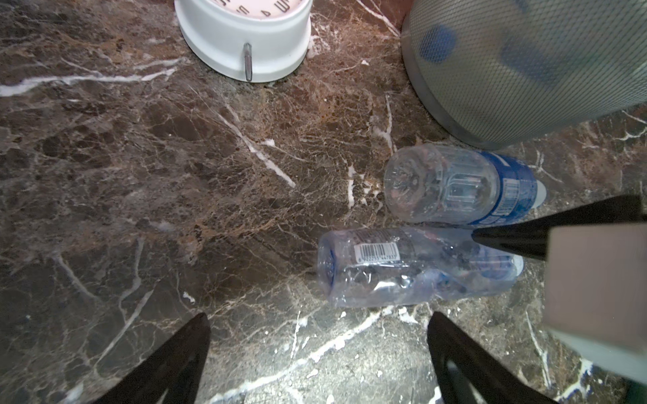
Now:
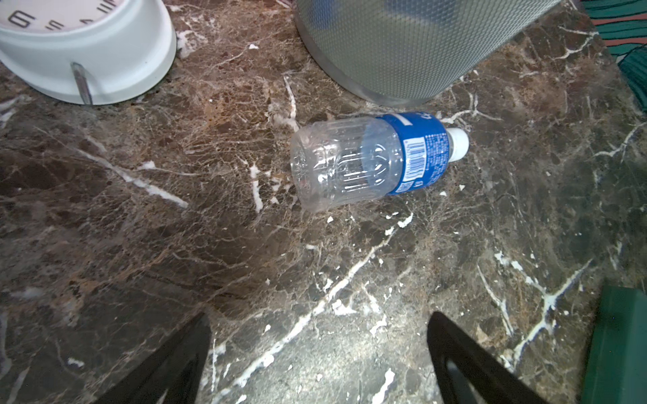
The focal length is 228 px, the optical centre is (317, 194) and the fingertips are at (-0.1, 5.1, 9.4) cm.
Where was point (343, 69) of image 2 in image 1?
[441, 101]
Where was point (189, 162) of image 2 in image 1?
[301, 148]
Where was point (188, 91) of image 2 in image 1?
[309, 87]
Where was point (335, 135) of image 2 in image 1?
[449, 159]
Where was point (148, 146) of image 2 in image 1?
[271, 126]
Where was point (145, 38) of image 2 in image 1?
[296, 37]
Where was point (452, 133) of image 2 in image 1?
[537, 183]
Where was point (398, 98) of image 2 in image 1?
[481, 139]
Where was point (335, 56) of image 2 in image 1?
[437, 89]
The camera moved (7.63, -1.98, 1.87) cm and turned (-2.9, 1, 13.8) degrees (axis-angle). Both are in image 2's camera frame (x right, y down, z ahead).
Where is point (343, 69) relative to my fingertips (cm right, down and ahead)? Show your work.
Same point in image 1: (441, 101)
Lens distortion: small
Without the rotation = (441, 101) rotated by (2.9, -1, -13.8) degrees = (412, 61)
Disparity in x = 412 − 343 = 69 px
Pixels from centre = 412 − 317 = 95 px
Depth = (focal length × move right − pixels from centre × move ahead) / disparity = (228 × 7.63 − 95 × 1.87) / 69 = (1739.64 − 177.65) / 69 = 1561.99 / 69 = 22.6 cm
Right of the camera ≈ 2.6 cm
Down from the camera ≈ -11.6 cm
From the fingertips = (right, down, depth) − fingertips = (2.6, -11.6, 22.6) − (-0.1, 5.1, 9.4) = (2.7, -16.7, 13.2) cm
Between the fingers? no
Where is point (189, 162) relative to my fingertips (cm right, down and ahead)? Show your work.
Same point in image 1: (301, 148)
Lens distortion: small
Without the rotation = (301, 148) rotated by (2.9, -1, -13.8) degrees = (285, 142)
Disparity in x = 285 − 189 = 96 px
Pixels from centre = 285 − 317 = -32 px
Depth = (focal length × move right − pixels from centre × move ahead) / disparity = (228 × 7.63 − (-32) × 1.87) / 96 = (1739.64 − (-59.84)) / 96 = 1799.48 / 96 = 18.7 cm
Right of the camera = (x − centre x) × depth / focal length = (189 − 317) × 18.7 / 228 = -10.5 cm
Down from the camera = (y − centre y) × depth / focal length = (162 − 194) × 18.7 / 228 = -2.6 cm
From the fingertips = (right, down, depth) − fingertips = (-10.5, -2.6, 18.7) − (-0.1, 5.1, 9.4) = (-10.4, -7.7, 9.3) cm
Between the fingers? no
